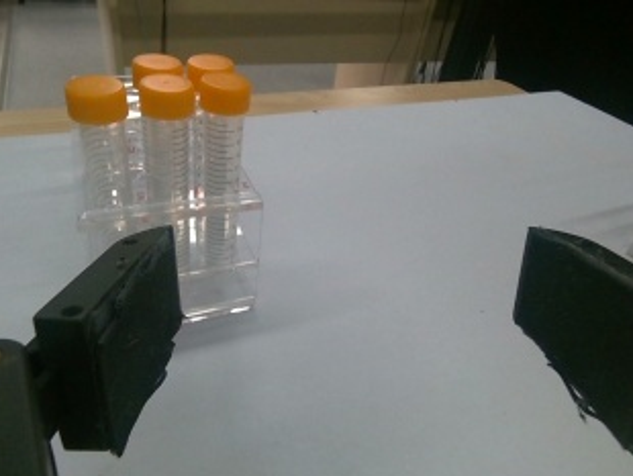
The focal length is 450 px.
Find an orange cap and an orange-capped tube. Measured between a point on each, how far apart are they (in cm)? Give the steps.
Orange cap: at (96, 101), depth ≈ 15.5 cm
Orange-capped tube: at (154, 64), depth ≈ 18.2 cm
Difference in the image plane ≈ 2.6 cm
Depth difference = 18.2 − 15.5 = 2.7 cm
Straight-line distance = √(difference in the image plane² + depth difference²) = √(2.6² + 2.7²) = 3.7 cm
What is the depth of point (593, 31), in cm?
112.8
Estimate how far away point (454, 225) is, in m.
0.335
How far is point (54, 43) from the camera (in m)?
2.460
